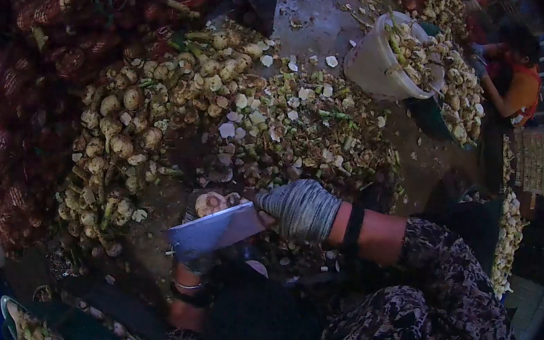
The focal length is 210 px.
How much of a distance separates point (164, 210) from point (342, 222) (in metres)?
0.475

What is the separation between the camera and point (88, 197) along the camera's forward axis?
404 mm

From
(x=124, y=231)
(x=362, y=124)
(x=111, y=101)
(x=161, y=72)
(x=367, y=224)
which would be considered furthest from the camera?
(x=362, y=124)

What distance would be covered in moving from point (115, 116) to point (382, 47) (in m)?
0.667

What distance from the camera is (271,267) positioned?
0.604 m

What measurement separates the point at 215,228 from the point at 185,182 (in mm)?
314

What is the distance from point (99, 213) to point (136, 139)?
238 mm

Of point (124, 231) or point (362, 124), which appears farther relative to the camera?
point (362, 124)

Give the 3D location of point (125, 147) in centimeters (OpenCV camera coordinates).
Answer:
(-32.4, -5.0, 39.1)

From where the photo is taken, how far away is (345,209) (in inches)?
11.71

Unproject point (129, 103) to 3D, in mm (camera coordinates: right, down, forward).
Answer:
(-328, -156, 398)

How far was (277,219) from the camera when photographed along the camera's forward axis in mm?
304

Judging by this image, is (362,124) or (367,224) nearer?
(367,224)

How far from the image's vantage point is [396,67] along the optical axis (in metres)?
0.405

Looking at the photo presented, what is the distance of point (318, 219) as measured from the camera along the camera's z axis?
0.953 ft

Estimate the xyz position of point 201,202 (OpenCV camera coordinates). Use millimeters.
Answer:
(-100, 48, 291)

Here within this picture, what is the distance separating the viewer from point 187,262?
26.6 centimetres

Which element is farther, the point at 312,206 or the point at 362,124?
the point at 362,124

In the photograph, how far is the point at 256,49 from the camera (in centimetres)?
53.3

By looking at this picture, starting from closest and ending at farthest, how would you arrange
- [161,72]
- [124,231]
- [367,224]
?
[367,224], [161,72], [124,231]

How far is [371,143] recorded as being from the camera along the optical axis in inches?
24.17

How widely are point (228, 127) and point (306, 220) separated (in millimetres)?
352

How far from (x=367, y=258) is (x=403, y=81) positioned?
0.424m
